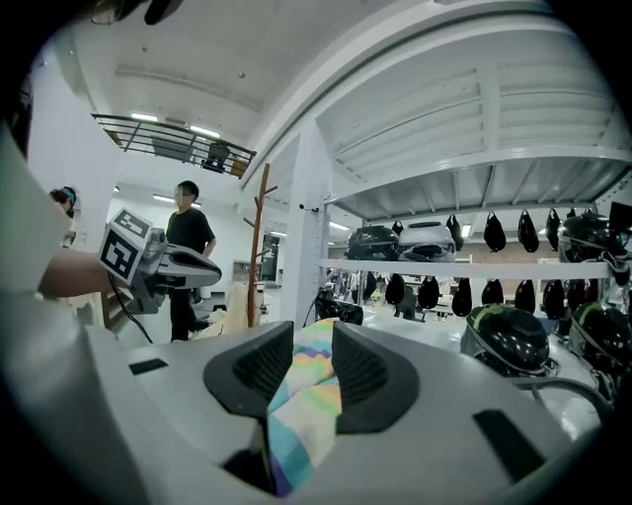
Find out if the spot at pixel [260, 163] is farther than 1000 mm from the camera yes
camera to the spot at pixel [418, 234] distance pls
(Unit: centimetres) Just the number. 62.2
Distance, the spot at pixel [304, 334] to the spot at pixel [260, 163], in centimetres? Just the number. 283.9
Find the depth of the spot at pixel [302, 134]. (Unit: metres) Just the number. 1.261
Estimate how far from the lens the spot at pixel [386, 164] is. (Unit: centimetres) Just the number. 201.4
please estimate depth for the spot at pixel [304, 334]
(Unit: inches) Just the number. 15.8
